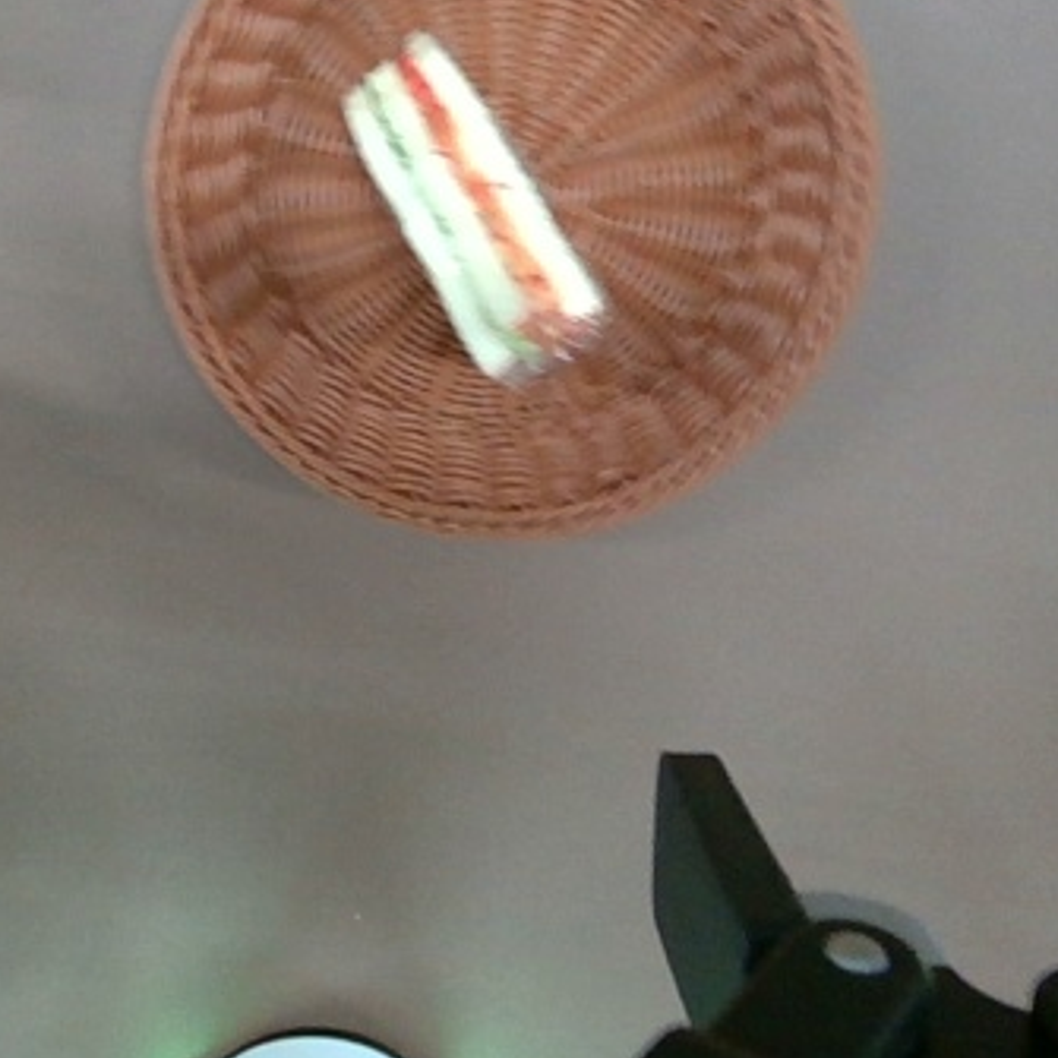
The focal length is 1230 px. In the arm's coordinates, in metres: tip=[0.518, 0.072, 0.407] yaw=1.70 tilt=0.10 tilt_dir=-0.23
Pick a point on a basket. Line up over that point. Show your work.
Basket: at (263, 270)
Spot straight below the gripper: (396, 264)
Gap right in the picture ≈ -0.059 m
Gap up in the picture ≈ -0.001 m
Picture right, in the arm's axes = (cos(yaw), sin(yaw)) = (cos(1.70), sin(1.70)) = (-0.129, 0.992)
Picture up, in the arm's axes = (-sin(yaw), cos(yaw)) = (-0.992, -0.129)
Move = gap right × picture right + gap up × picture up = -0.059 × (-0.129, 0.992) + (-0.001) × (-0.992, -0.129) = (0.009, -0.058) m
Target = tip + move = (0.518, 0.072) + (0.009, -0.058) = (0.527, 0.014) m
Length of the move = √(0.009² + (-0.058)²) = 0.059 m
Lined up before moving (within 0.02 m)? 0.059 ≥ 0.02, so no
